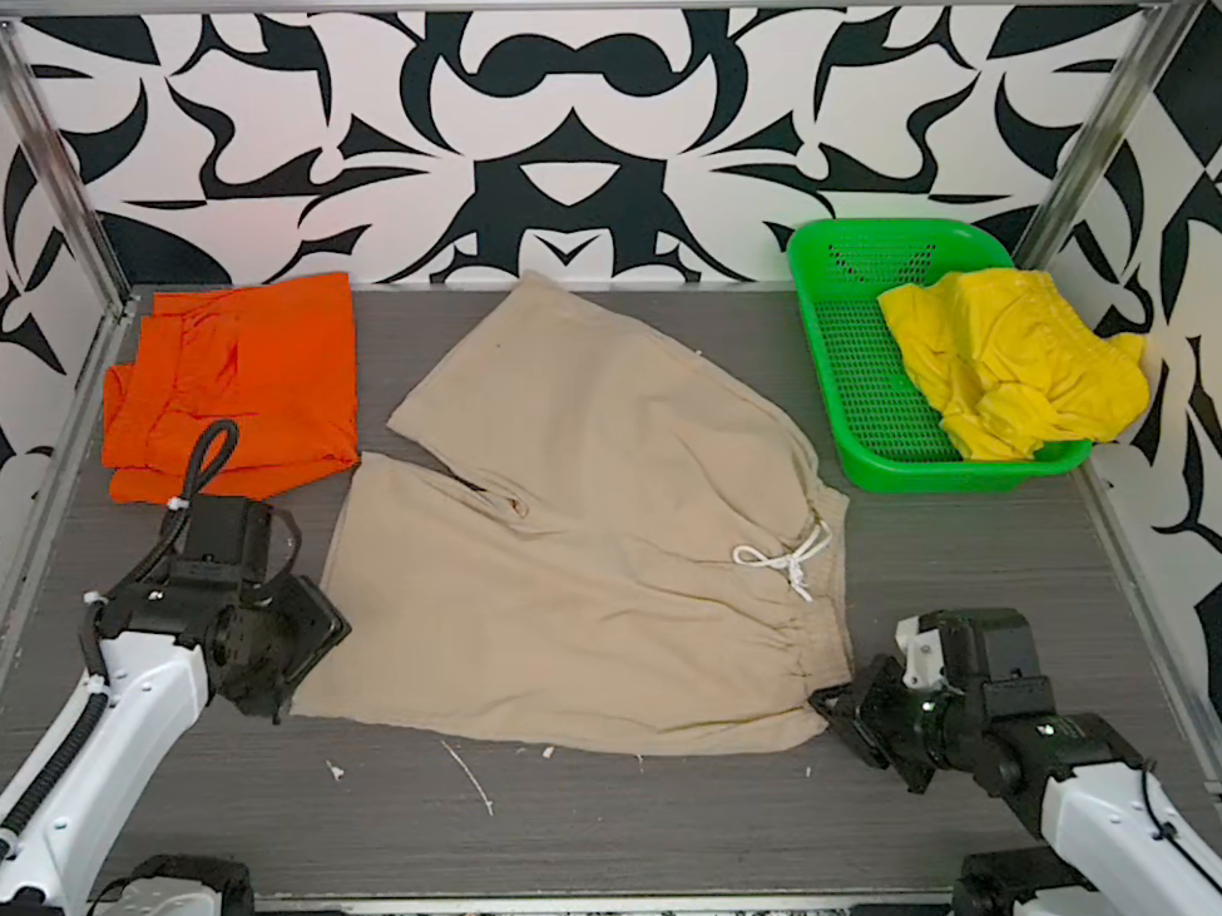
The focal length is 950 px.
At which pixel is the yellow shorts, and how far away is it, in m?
(1013, 370), 1.005 m
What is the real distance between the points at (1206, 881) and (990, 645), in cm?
19.1
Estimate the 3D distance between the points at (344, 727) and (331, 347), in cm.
44.7
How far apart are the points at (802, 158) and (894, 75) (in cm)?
13.7
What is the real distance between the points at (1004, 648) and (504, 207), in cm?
75.5
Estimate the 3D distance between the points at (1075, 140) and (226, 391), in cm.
104.2
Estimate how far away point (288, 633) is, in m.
0.751
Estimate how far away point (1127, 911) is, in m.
0.540
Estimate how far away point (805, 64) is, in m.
1.049
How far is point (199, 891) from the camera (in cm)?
63.5
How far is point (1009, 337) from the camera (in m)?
1.016
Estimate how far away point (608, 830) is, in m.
0.821
